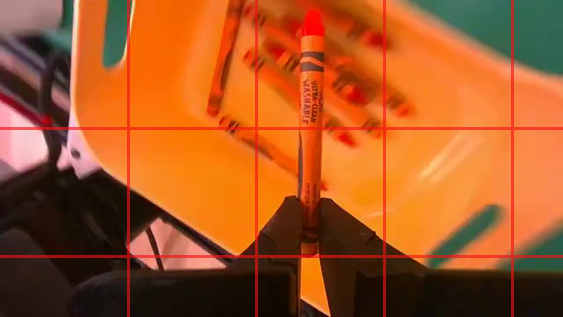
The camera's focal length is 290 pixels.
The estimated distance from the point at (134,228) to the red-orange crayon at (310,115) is 6.5 inches.
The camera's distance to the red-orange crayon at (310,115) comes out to 3.7 inches.
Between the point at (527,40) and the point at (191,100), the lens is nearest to the point at (527,40).
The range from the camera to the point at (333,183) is 7.9 inches.
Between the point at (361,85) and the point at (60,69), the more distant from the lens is the point at (60,69).
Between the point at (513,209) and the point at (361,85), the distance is 4.9 inches.
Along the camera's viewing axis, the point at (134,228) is 7.8 inches out.
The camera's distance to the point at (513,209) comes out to 7.0 inches.
